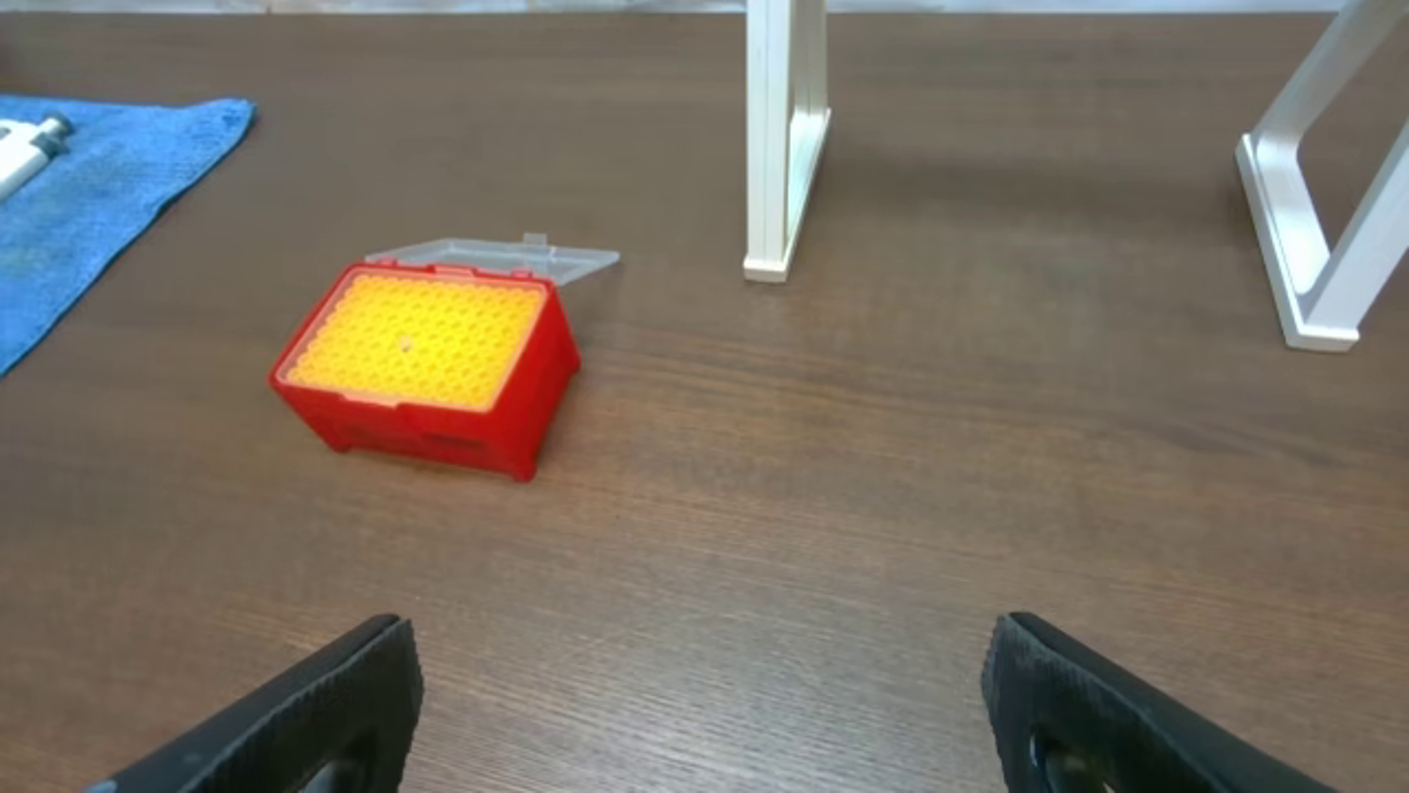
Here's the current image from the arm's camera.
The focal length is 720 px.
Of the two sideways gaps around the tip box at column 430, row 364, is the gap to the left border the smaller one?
yes
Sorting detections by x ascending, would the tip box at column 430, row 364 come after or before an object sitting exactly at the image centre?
before
